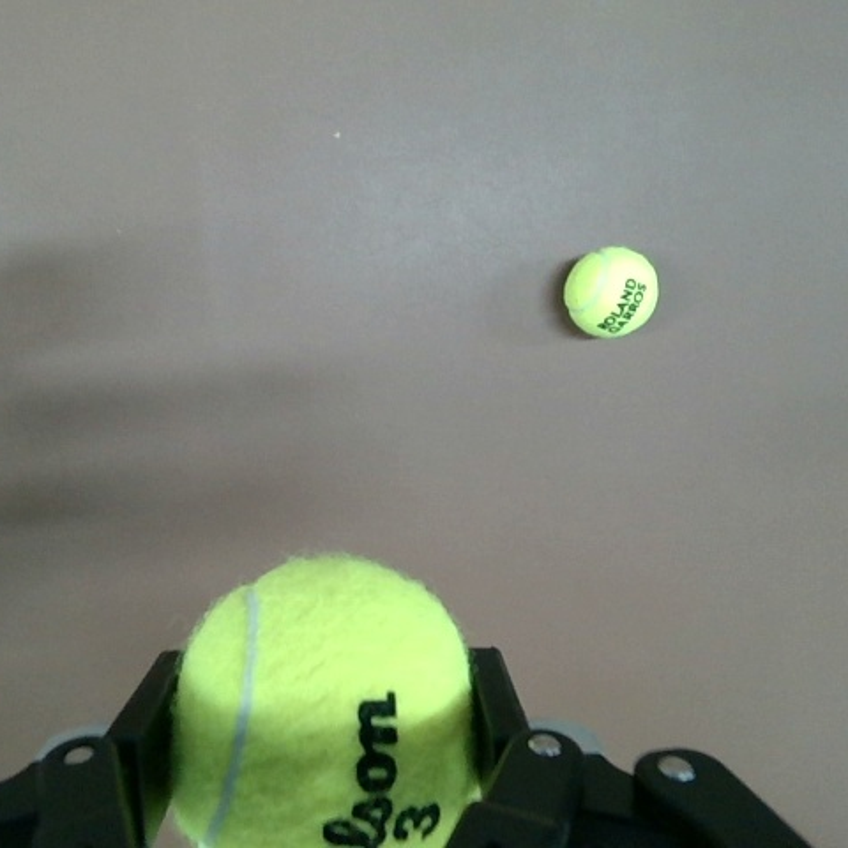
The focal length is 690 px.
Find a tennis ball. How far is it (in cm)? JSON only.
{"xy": [322, 698], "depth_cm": 11.6}
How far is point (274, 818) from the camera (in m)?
0.11
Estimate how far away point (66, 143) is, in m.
0.51
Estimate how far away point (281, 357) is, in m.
0.55
